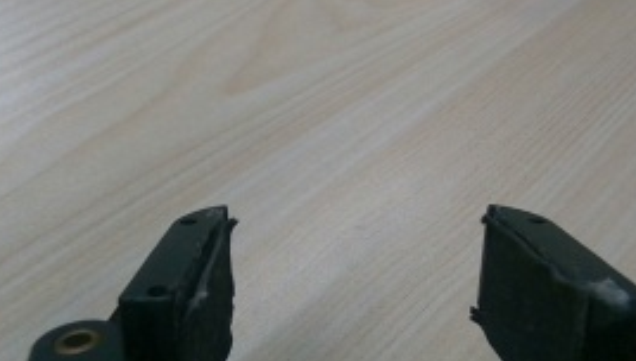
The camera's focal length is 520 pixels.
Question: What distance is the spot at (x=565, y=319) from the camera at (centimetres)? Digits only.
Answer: 7.4

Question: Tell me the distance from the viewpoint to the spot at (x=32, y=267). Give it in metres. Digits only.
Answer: 0.147

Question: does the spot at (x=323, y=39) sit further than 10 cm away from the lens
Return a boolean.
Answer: True

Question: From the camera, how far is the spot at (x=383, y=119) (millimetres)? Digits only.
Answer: 191

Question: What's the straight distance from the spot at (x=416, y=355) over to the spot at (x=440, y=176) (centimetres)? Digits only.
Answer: 6.3

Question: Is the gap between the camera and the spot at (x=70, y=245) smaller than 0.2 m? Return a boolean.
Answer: True

